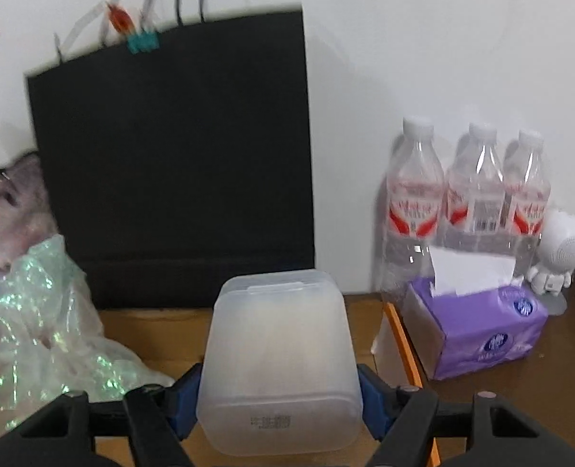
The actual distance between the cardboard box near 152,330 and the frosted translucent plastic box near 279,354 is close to 0.264 m.
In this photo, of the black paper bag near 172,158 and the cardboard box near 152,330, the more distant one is the cardboard box.
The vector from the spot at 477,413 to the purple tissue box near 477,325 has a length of 0.259 m.
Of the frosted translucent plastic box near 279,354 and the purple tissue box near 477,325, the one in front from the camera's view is the frosted translucent plastic box.
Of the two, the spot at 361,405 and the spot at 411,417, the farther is the spot at 361,405.
